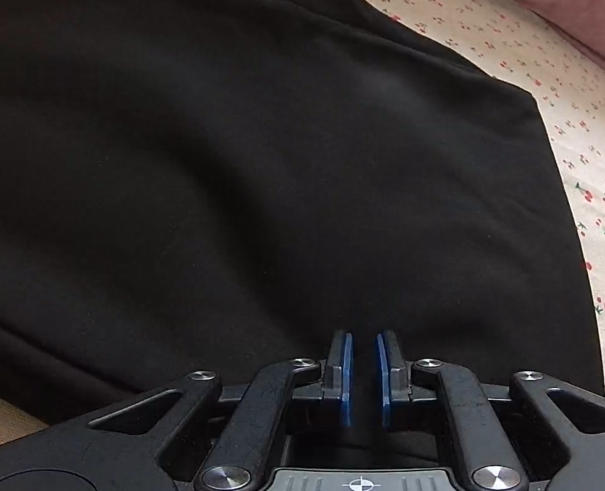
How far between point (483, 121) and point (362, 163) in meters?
0.11

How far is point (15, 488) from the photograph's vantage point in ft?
0.17

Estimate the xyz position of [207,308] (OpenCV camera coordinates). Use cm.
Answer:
(-3.0, 2.0, 14.2)

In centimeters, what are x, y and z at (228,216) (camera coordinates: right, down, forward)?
(-2.6, -1.0, 15.8)

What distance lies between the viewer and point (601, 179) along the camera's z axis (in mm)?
316

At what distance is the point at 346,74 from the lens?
9.21 inches

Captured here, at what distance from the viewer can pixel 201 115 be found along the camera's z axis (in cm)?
17.6

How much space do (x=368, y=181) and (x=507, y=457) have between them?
14.7 centimetres

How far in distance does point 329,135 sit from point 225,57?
6.3cm

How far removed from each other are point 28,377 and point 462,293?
6.24 inches

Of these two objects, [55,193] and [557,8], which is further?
[557,8]

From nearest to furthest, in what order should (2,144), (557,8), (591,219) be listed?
1. (2,144)
2. (591,219)
3. (557,8)

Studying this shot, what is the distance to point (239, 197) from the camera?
16.5 cm

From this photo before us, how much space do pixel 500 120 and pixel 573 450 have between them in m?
0.26

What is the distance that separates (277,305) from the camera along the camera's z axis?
151 mm

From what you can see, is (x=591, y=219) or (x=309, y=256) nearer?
(x=309, y=256)

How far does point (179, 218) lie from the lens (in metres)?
0.15

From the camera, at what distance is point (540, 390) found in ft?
0.26

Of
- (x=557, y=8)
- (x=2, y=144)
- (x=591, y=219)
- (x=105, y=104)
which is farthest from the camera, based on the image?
(x=557, y=8)

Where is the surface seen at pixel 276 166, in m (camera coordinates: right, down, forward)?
(-0.010, -0.031, 0.181)

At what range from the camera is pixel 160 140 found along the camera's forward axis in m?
0.16

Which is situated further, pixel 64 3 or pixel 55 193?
pixel 64 3

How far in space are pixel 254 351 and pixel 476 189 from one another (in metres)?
0.15
